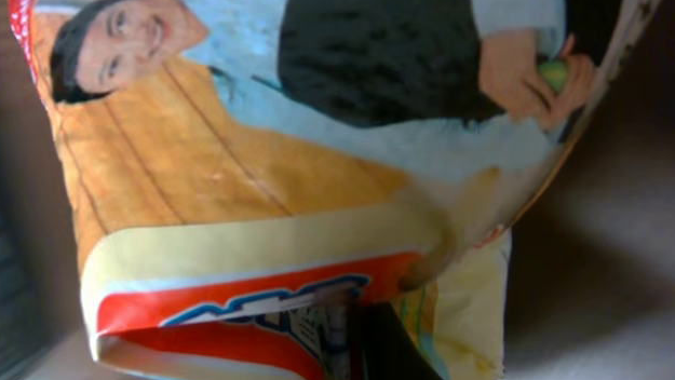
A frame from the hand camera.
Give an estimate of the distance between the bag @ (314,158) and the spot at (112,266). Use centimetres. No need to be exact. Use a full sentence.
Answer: The 3D distance between the bag @ (314,158) and the spot at (112,266) comes to 4cm.
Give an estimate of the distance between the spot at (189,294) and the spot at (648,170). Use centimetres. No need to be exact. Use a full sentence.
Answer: The 3D distance between the spot at (189,294) and the spot at (648,170) comes to 10cm.
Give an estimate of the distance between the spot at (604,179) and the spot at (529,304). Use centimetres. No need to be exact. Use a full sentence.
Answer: The 3D distance between the spot at (604,179) and the spot at (529,304) comes to 4cm.
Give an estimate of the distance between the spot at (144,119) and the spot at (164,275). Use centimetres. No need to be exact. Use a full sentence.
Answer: The 3D distance between the spot at (144,119) and the spot at (164,275) comes to 3cm.
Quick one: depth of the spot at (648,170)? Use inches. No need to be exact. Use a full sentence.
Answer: The camera sees the spot at (648,170) at a depth of 3in.
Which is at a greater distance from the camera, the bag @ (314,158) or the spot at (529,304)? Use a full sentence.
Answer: Between the bag @ (314,158) and the spot at (529,304), the one lying at greater depth is the spot at (529,304).
